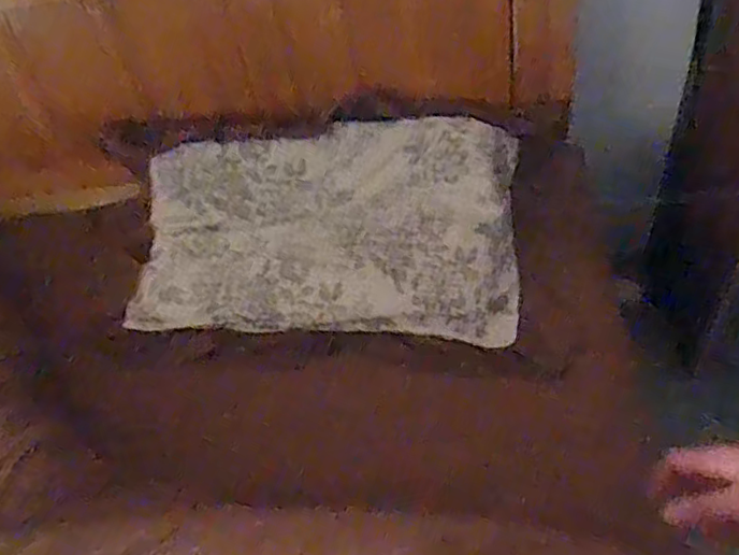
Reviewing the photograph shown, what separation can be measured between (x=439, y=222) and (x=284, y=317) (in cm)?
29.3

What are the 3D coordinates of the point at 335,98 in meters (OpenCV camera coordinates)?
(-0.056, -0.298, 1.120)

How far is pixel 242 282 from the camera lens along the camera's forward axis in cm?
109.5

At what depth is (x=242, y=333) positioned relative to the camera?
1.081 m

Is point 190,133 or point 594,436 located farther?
point 190,133

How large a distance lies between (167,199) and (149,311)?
19.2cm

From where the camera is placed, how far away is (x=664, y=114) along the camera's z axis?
3.713 feet

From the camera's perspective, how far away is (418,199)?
1.101m

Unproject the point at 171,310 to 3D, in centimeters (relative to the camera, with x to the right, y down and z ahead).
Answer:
(-32.8, 5.4, 111.4)

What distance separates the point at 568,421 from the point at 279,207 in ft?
1.880

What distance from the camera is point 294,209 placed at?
1.140m

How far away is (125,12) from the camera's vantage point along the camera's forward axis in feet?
3.463

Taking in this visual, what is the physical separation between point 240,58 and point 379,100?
23.7 cm

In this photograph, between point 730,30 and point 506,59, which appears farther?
point 506,59

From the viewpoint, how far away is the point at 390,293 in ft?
3.406

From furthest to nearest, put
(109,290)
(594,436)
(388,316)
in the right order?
(109,290)
(388,316)
(594,436)

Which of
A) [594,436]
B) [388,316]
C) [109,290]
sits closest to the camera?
[594,436]

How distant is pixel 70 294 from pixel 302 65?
0.562 meters

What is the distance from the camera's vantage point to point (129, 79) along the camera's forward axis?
44.90 inches

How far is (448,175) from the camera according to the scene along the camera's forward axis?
1.099 metres

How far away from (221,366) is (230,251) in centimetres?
19.1

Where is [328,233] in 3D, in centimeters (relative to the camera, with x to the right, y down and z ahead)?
(-6.8, -7.1, 110.3)
